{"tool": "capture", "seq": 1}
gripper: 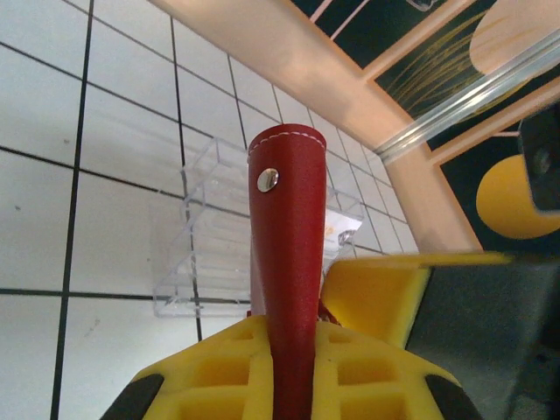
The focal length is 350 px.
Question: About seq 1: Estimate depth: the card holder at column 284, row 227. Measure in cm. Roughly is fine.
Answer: 8 cm

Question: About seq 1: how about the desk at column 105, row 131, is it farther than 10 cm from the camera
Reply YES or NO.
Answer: YES

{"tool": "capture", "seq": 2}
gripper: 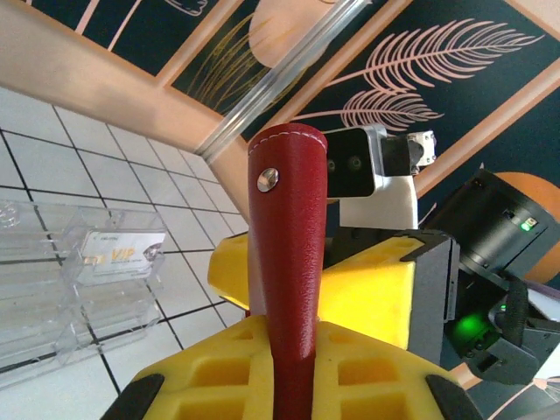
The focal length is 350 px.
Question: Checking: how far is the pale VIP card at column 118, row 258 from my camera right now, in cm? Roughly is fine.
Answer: 33 cm

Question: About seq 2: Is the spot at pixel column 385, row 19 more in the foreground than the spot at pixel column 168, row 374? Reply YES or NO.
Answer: NO

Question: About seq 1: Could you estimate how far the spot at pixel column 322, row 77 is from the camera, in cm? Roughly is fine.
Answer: 67 cm

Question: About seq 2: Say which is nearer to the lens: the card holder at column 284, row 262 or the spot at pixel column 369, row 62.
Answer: The card holder at column 284, row 262

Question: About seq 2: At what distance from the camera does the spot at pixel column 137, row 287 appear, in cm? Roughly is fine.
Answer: 43 cm

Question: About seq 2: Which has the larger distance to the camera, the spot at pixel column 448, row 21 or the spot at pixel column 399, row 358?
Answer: The spot at pixel column 448, row 21

